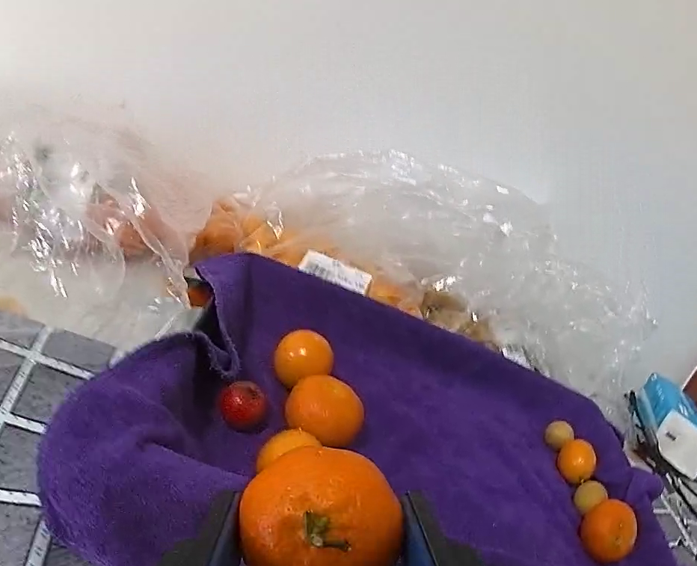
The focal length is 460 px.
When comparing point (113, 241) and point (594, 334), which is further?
point (594, 334)

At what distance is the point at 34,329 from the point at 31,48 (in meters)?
0.36

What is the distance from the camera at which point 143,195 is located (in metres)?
0.30

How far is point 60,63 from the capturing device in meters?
0.37

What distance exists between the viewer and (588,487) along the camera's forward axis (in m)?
0.26

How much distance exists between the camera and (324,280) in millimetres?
333

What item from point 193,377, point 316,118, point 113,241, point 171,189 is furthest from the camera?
point 316,118

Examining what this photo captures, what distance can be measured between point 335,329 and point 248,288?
68 millimetres

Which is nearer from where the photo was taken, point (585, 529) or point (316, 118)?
point (585, 529)

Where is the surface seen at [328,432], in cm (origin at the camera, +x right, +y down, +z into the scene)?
(-0.9, 7.1, 21.1)

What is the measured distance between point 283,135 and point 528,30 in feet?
0.92

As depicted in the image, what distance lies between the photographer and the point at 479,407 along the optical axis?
33.1cm

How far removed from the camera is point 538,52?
415mm

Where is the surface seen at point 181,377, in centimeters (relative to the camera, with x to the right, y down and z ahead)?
(-7.1, 3.8, 18.3)

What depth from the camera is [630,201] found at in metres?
0.48

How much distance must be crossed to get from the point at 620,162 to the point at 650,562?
0.43 meters

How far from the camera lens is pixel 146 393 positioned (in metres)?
0.16

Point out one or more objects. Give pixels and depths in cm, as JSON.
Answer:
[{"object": "purple towel", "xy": [440, 405], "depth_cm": 31.0}, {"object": "small red fruit", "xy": [242, 403], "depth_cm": 20.4}]
